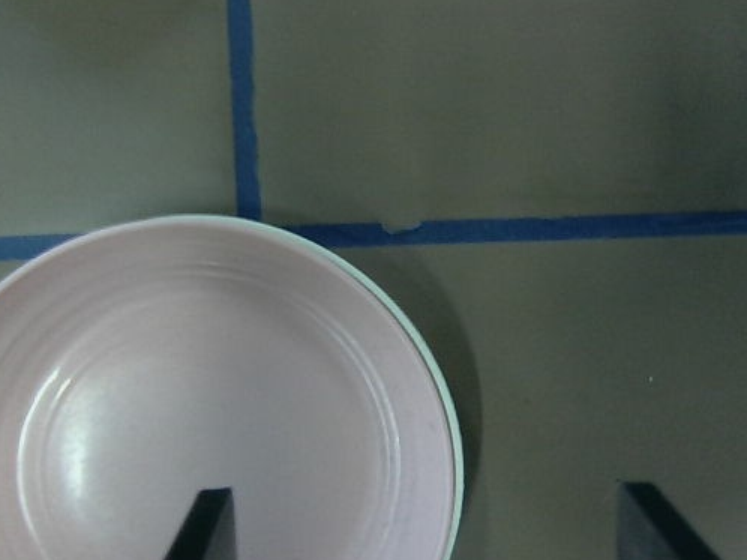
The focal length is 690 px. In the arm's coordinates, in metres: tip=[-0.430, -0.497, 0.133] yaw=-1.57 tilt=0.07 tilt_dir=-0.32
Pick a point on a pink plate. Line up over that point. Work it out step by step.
Pink plate: pixel (165, 358)
Where the gripper would land: (392, 385)
Gap right in the picture ~ -0.095 m
Gap up in the picture ~ 0.011 m
Picture right, in the arm's axes = (cos(yaw), sin(yaw)) = (cos(-1.57), sin(-1.57)) = (0.001, -1.000)
Picture up, in the arm's axes = (-sin(yaw), cos(yaw)) = (1.000, 0.001)
Move = gap right * picture right + gap up * picture up = -0.095 * (0.001, -1.000) + 0.011 * (1.000, 0.001) = (0.011, 0.095) m
Target = tip + move = (-0.430, -0.497) + (0.011, 0.095) = (-0.419, -0.402) m
Length of the move = sqrt(0.011**2 + 0.095**2) = 0.096 m
Lined up before moving (within 0.02 m)? 0.096 >= 0.02, so no
